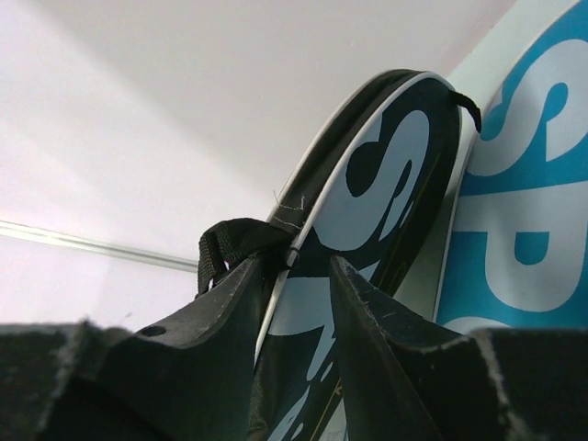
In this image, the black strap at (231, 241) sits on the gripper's left.
